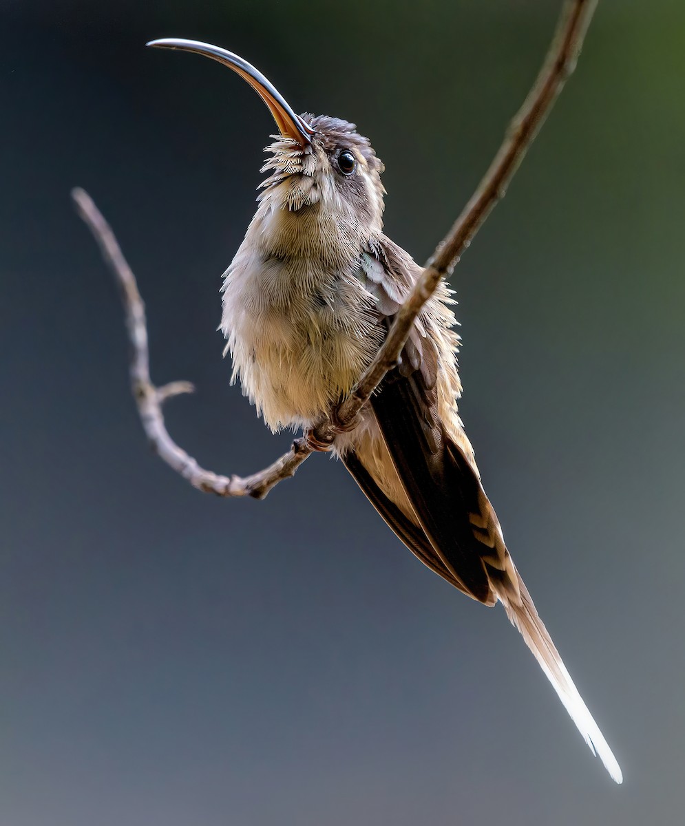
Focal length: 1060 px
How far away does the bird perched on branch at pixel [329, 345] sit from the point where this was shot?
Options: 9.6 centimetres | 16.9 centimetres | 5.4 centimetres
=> 16.9 centimetres
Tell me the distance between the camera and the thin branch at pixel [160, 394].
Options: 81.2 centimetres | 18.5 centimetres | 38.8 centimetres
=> 18.5 centimetres
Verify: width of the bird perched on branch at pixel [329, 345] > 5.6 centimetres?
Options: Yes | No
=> No
